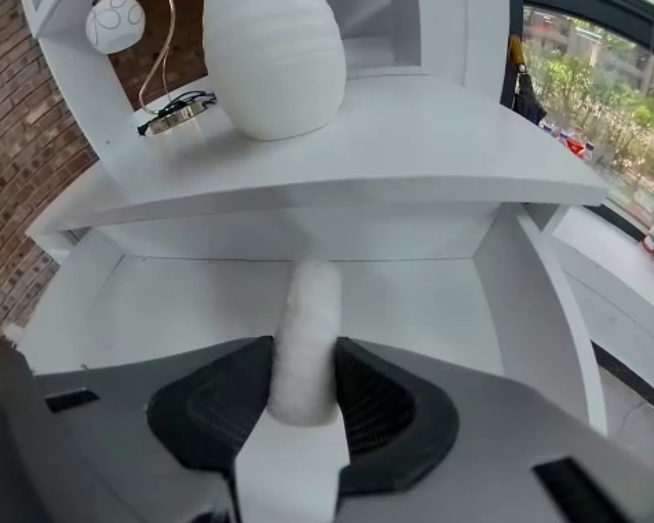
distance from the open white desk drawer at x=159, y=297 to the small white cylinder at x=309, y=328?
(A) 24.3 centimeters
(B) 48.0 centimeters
A
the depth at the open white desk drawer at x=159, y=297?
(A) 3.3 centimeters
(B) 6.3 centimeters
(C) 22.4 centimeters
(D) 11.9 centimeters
C
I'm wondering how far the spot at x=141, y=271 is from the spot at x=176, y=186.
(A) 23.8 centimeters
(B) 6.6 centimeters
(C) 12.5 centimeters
A
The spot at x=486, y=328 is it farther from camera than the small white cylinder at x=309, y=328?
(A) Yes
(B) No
A
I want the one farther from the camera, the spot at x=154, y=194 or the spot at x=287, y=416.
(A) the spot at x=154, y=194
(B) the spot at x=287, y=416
A
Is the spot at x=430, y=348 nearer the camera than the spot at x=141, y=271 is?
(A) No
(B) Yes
B
